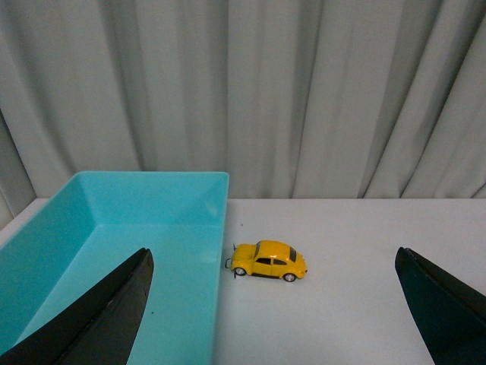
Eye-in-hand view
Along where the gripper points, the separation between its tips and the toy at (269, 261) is 9.3 inches.
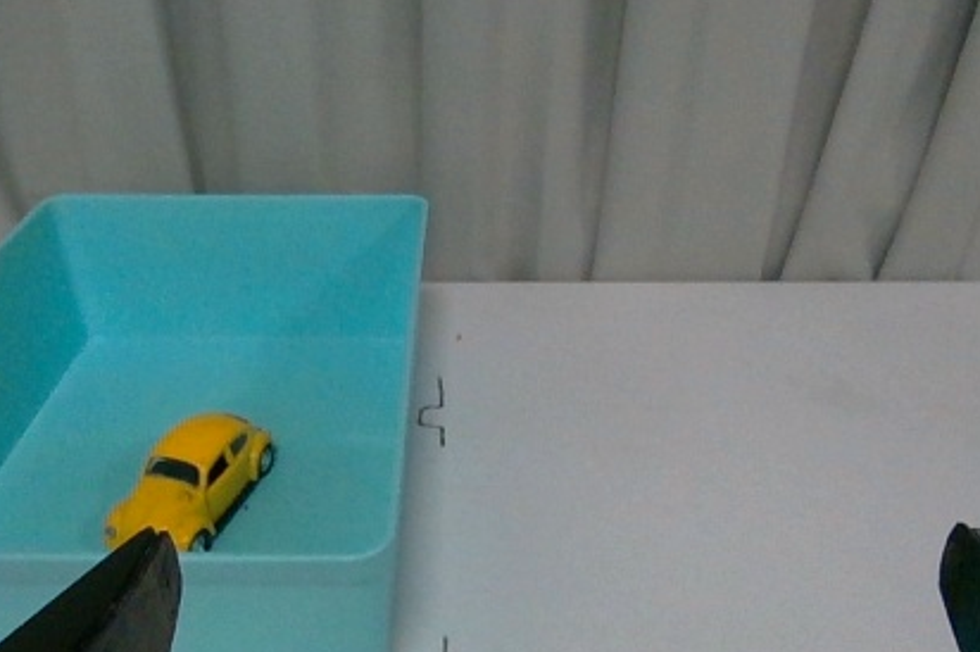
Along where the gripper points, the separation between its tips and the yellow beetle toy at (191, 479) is 10.2 inches.
